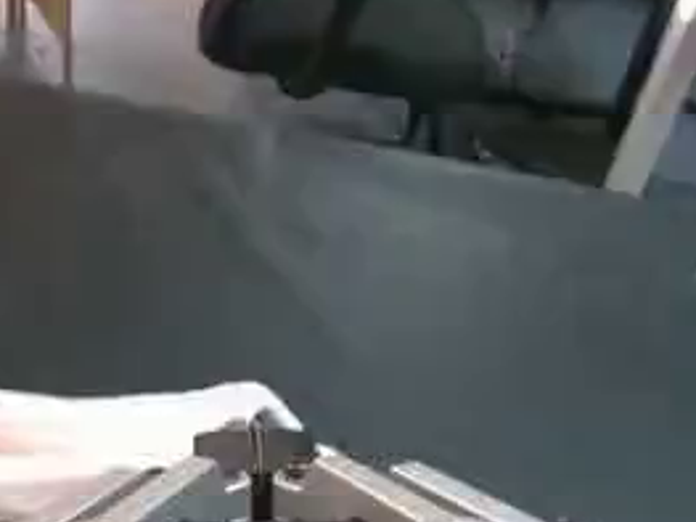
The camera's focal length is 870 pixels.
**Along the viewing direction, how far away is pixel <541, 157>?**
Approx. 2.32 metres

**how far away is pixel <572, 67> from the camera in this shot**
Approx. 2.78 metres

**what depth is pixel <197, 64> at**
Approx. 2.57 metres

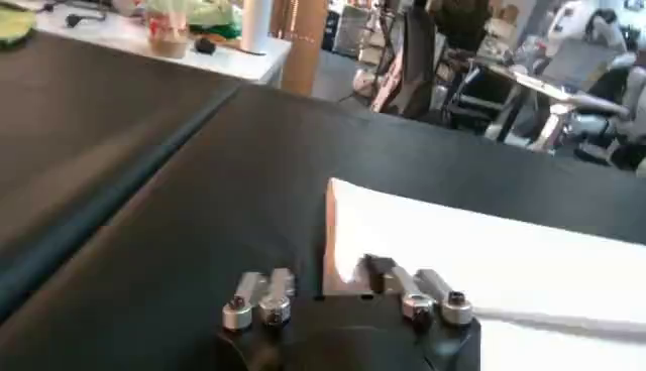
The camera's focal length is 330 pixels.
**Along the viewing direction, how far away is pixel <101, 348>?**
Approx. 0.15 metres

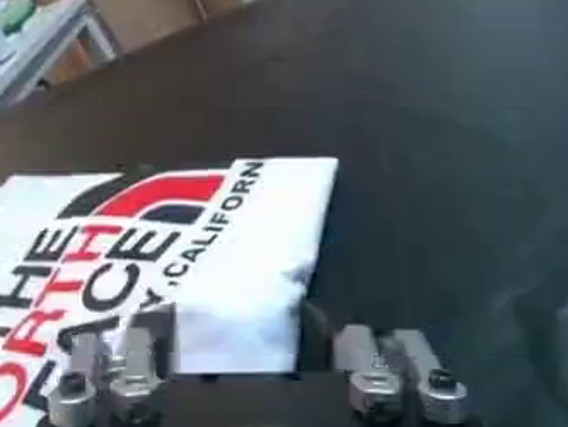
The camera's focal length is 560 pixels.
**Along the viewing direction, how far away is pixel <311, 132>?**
Approx. 0.35 metres

